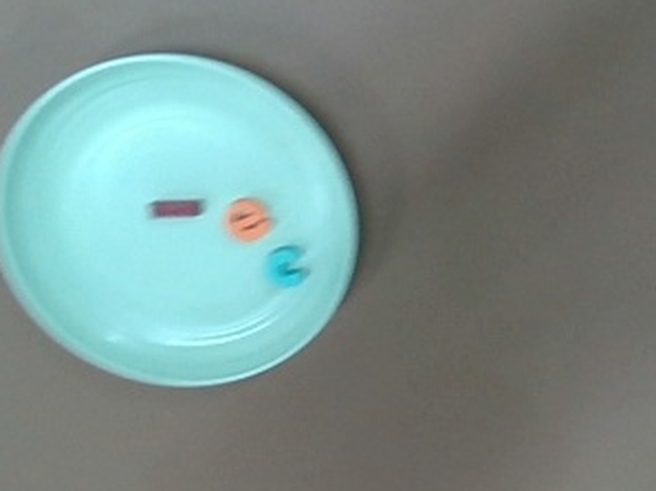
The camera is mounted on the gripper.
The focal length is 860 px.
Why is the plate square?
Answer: The plate isn't square; it is round.
Where along the depth axis is the point at <78, 287>, counting from the camera in inches? Digits only.
Answer: 20.8
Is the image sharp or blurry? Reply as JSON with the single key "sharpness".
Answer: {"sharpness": "blurry"}
camera to the green plate at <111, 315> distance pls
[inches] Digits only.
Answer: 21.0
What's the camera depth reading for the point at <428, 247> in inches? Digits only.
Answer: 20.9
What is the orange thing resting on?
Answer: It is resting on the plate.
